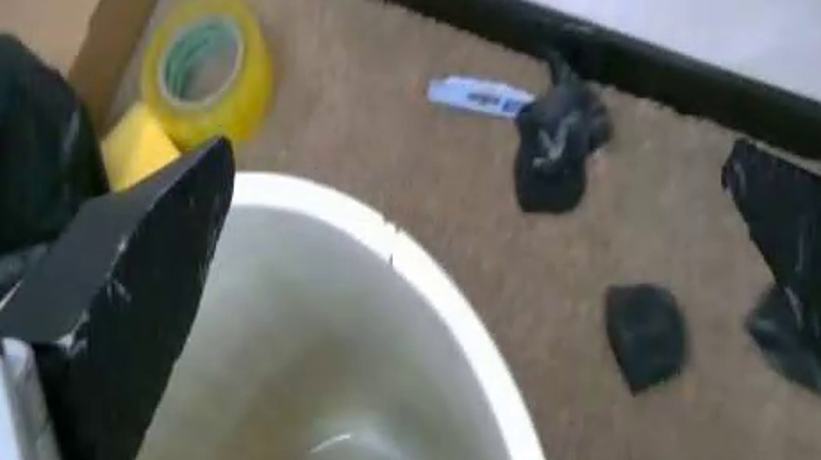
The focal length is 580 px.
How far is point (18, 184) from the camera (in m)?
0.472
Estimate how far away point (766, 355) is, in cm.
43.4
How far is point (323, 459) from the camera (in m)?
0.398
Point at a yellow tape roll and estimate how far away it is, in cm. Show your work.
Location: (204, 73)
Edges: (141, 79), (270, 61)
Span in the image = sqrt((270 - 141)**2 + (79 - 61)**2) = 130 px
Actual span ~ 12.7 cm
Depth = focal length * actual span / span in the image = 580 * 12.7 / 130 = 56.7 cm
